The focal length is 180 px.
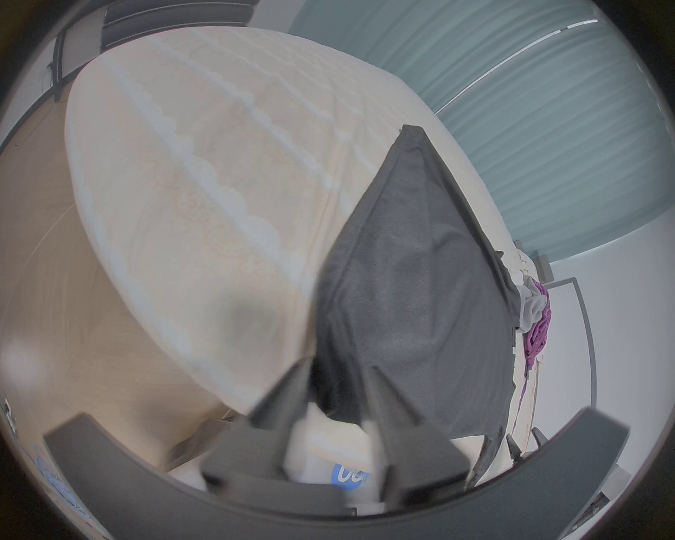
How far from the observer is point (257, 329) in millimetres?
90

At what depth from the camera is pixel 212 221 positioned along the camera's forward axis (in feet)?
0.291

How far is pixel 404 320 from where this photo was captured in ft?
0.475

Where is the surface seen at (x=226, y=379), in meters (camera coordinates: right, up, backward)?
(-0.060, -0.059, -0.080)

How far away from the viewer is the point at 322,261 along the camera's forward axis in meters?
0.120

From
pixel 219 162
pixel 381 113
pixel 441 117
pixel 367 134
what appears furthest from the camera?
pixel 441 117

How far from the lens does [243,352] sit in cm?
8.5

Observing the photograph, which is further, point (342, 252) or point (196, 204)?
point (342, 252)

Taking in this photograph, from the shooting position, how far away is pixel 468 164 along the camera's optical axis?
68.4cm

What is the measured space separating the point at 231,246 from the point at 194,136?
0.290ft

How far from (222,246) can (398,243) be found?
5.71 inches

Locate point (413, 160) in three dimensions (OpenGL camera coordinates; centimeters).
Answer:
(11.9, 17.1, -24.6)

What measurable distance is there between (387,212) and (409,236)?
3.4 centimetres

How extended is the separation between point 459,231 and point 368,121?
0.234 metres

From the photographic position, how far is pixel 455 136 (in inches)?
41.62

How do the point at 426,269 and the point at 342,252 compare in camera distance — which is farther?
the point at 426,269

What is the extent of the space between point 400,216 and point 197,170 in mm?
181

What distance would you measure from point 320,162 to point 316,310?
12.3 centimetres

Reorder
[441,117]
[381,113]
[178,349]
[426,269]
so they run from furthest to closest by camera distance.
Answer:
[441,117] > [381,113] > [426,269] > [178,349]

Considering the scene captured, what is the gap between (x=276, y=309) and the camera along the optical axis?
0.097 m

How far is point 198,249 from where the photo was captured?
0.269 feet

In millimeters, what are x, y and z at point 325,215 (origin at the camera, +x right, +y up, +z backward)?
(-8, 40, -131)

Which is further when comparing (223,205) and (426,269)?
(426,269)
